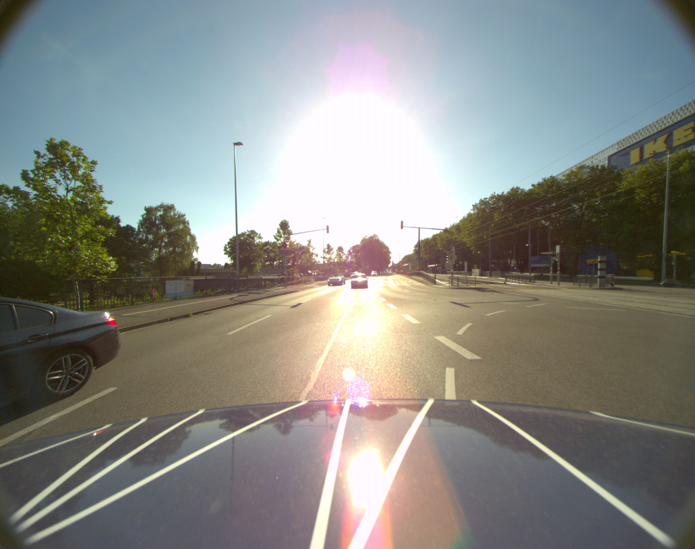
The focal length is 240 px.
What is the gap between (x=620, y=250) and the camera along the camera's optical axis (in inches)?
1346

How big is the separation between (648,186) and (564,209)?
504 inches

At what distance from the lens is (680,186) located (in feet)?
96.3

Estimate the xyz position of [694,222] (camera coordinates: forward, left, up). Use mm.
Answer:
(27516, -38903, 6208)

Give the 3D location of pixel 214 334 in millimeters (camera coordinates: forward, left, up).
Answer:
(7015, 3863, -1654)

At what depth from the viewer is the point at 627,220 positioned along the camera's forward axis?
1450 inches

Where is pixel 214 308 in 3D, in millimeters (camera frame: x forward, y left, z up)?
(11538, 6328, -1495)

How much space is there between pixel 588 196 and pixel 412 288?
43084 mm

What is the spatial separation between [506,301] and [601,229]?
134 feet

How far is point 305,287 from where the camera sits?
28.0 metres

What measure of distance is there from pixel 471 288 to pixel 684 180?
34243mm

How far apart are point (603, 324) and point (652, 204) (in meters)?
40.1

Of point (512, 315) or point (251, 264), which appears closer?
point (512, 315)

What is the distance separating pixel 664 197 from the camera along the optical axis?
29873mm

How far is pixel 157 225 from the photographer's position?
141 feet

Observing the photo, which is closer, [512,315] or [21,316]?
[21,316]

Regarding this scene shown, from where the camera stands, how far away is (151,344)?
6.25m

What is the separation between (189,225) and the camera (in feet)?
159

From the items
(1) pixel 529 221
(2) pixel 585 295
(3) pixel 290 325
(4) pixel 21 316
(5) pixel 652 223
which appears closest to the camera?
(4) pixel 21 316

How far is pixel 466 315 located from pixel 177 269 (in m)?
49.0

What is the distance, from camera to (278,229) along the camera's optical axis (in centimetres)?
3295

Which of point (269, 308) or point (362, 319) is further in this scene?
point (269, 308)

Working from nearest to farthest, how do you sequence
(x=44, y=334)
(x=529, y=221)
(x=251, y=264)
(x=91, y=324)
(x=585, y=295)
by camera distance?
(x=44, y=334)
(x=91, y=324)
(x=585, y=295)
(x=529, y=221)
(x=251, y=264)
